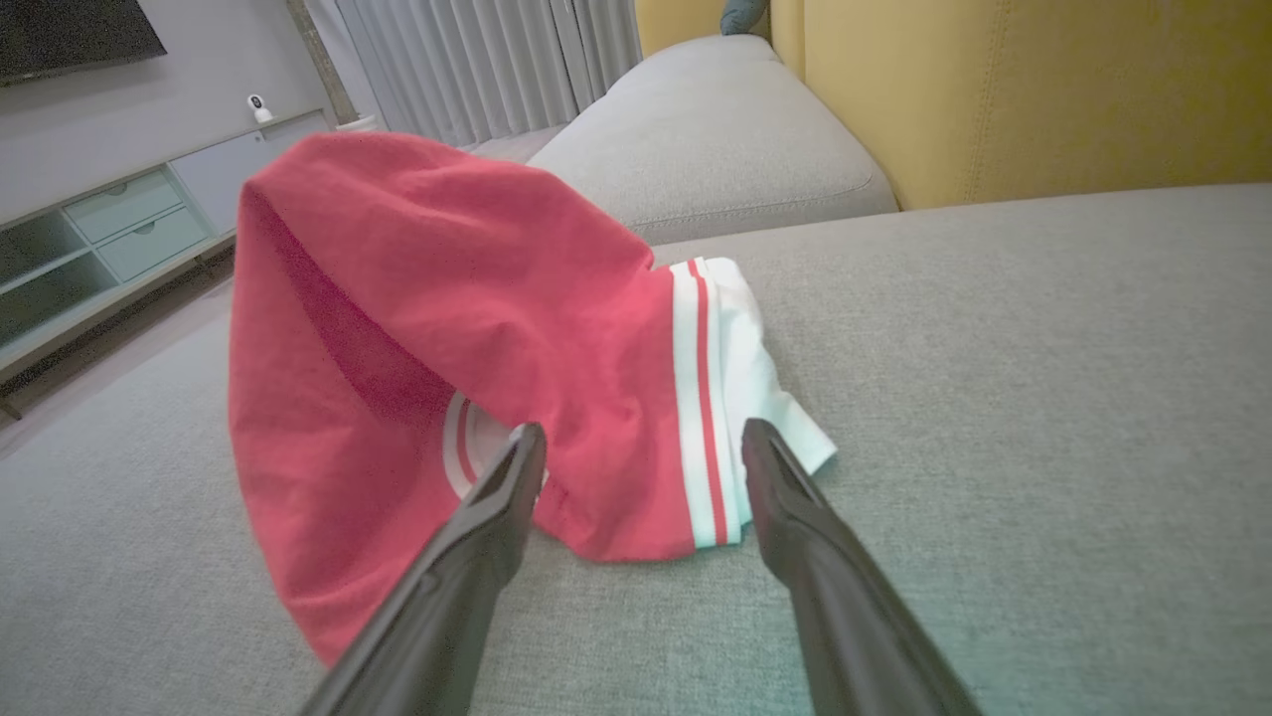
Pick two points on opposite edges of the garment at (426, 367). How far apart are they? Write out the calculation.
True span ≈ 18.9 cm
Edge pixels: (230, 427), (740, 274)
Apparent span = √((740 − 230)² + (427 − 274)²) = 532 px
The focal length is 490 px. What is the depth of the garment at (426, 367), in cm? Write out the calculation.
Depth = focal length × true span / apparent span = 490 × 18.9 / 532 = 17.4 cm
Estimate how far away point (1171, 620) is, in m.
0.115
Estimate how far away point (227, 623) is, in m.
0.176
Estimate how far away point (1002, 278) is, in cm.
23.6
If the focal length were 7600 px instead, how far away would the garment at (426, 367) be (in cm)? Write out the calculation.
Depth = focal length × true span / apparent span = 7600 × 18.9 / 532 = 270.0 cm
